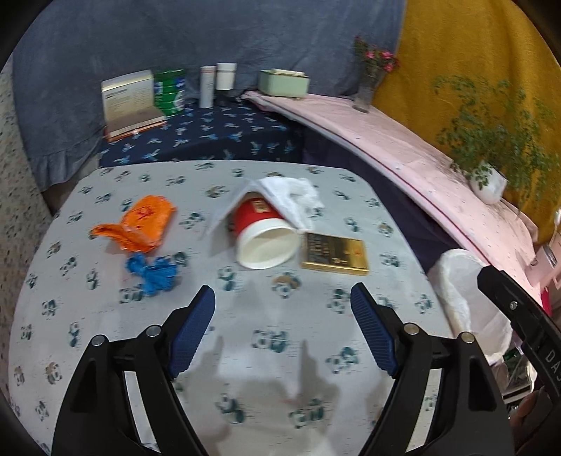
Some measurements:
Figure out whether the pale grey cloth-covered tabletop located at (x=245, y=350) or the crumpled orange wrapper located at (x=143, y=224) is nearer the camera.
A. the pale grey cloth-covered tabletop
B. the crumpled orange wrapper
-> A. the pale grey cloth-covered tabletop
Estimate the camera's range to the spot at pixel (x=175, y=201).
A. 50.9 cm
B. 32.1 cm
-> B. 32.1 cm
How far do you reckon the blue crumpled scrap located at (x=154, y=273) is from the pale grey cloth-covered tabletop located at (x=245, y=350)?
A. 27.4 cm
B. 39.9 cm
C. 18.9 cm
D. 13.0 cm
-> D. 13.0 cm
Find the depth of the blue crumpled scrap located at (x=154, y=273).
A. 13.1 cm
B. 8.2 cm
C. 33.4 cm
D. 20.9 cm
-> D. 20.9 cm
